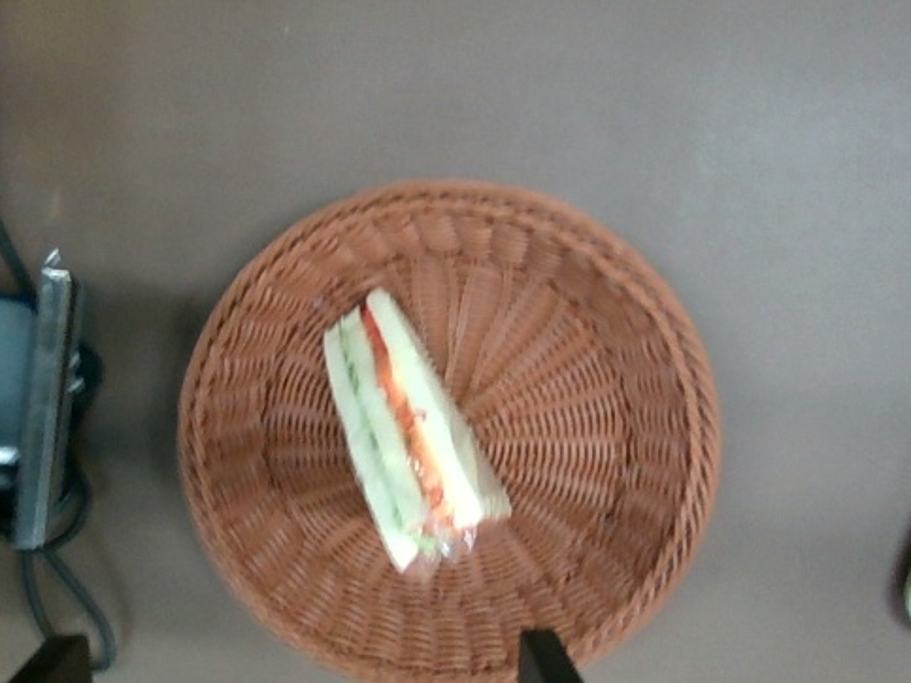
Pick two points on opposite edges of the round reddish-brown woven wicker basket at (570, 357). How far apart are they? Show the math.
Real size: about 28.9 cm
Edge pixels: (180, 437), (717, 437)
Size in the image = 717 - 180 = 537 px
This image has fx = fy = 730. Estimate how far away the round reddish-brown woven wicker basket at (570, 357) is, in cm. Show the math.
Distance from the camera = focal length * real size / size in the image = 730 * 28.9 / 537 = 39.3 cm
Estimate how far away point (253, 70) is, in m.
0.410
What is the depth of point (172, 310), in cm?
44.6
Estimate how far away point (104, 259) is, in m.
0.442
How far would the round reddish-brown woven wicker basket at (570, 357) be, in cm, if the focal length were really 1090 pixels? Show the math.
Distance from the camera = focal length * real size / size in the image = 1090 * 28.9 / 537 = 58.7 cm
